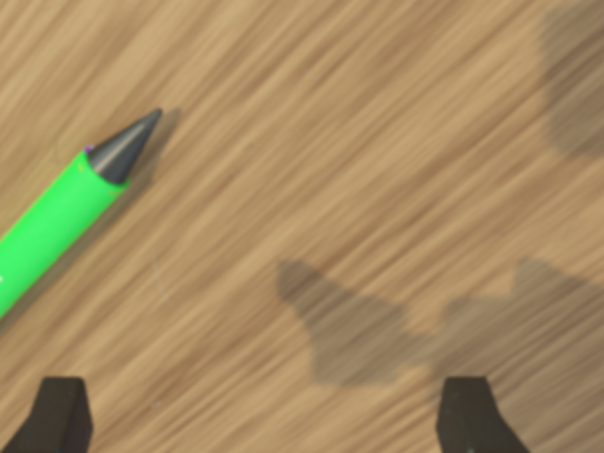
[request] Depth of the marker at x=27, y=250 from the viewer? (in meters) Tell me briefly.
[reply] That's 0.192 m.
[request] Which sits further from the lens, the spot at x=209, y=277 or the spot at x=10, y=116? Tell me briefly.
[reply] It would be the spot at x=209, y=277.
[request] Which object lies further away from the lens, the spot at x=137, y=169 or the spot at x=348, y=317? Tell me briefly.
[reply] The farther one is the spot at x=348, y=317.
